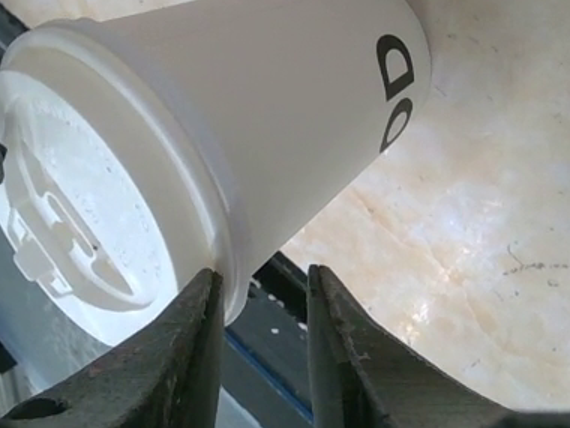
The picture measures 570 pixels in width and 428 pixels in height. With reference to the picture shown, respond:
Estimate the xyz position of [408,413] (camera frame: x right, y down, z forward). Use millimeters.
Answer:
(14, 22, 72)

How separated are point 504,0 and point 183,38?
3.86 inches

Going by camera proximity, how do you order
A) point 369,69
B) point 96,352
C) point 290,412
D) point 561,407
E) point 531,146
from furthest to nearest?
1. point 96,352
2. point 290,412
3. point 561,407
4. point 531,146
5. point 369,69

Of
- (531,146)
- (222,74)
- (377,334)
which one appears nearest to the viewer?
(377,334)

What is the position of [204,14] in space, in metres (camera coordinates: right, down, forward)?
(-0.021, -0.052, 0.165)

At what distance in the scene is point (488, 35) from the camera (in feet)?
0.645

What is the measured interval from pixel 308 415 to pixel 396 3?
255mm

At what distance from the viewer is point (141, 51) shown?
14.0 cm

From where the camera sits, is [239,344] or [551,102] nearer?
[551,102]

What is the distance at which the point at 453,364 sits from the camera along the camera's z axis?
28.2cm

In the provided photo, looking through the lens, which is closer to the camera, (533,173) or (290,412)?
(533,173)

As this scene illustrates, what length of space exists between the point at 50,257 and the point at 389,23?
0.394 feet

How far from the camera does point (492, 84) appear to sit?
204mm

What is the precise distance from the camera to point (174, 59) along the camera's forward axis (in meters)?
0.145

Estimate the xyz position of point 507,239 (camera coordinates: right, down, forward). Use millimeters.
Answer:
(79, 9, 229)

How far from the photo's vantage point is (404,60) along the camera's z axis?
0.648ft

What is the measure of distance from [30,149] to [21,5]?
27.6 centimetres

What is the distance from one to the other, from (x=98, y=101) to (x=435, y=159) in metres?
0.136

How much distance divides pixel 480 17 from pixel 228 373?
0.957 ft

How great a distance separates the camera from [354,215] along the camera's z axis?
27.7cm

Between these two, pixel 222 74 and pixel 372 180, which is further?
pixel 372 180

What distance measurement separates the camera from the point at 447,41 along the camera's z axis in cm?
20.7

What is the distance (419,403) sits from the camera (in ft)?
0.250
